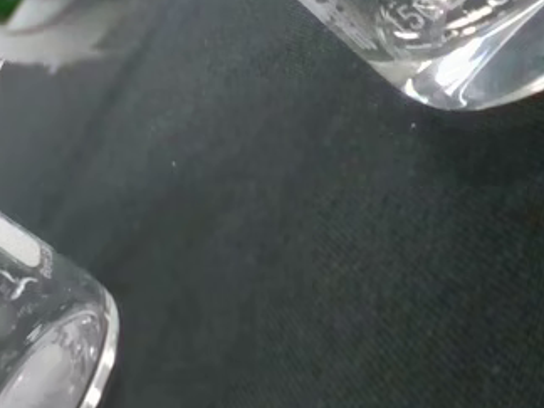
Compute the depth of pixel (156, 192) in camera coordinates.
roughly 23.7 cm
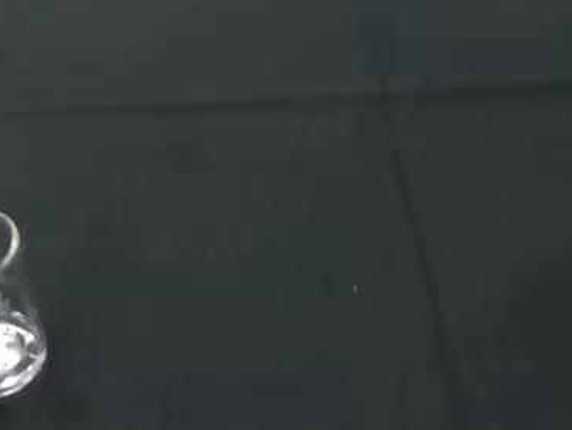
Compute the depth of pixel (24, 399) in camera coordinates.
roughly 55.1 cm
